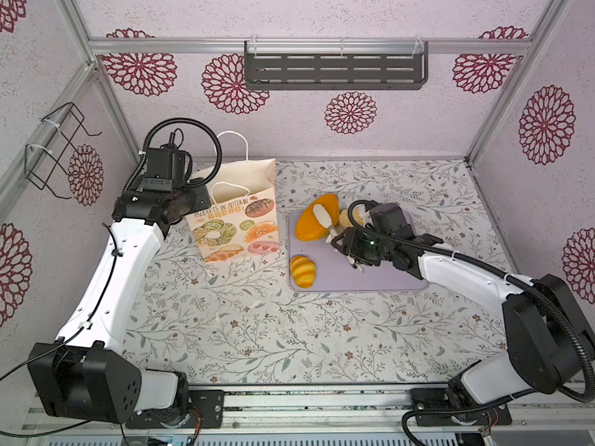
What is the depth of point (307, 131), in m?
1.206
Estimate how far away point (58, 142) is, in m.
0.818
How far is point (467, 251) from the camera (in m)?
1.013
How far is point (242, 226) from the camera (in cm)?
87.7
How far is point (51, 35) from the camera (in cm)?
83.3
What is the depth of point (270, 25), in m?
0.921
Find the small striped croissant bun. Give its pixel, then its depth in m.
(303, 268), 0.929 m
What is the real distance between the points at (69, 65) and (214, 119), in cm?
41.4
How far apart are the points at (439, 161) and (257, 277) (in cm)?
76.1
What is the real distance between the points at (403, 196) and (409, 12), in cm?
53.3
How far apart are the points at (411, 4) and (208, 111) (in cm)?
65.5
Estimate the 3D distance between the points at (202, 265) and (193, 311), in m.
0.131
